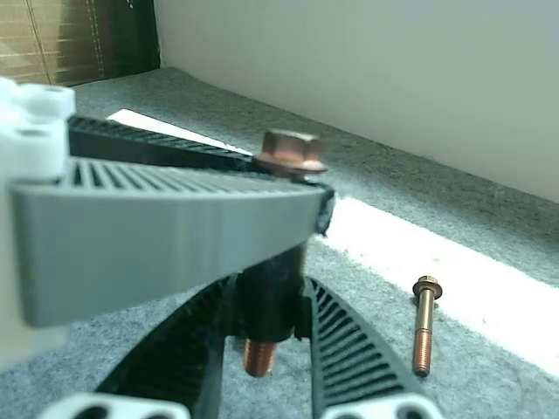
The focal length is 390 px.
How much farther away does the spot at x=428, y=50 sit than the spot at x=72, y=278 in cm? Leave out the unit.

37.0

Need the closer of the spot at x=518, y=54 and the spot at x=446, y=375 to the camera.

spot at x=446, y=375

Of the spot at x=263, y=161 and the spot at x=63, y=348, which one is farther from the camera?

spot at x=63, y=348

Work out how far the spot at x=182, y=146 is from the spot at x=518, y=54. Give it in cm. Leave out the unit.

39.0

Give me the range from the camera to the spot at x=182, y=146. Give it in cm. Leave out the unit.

11.0

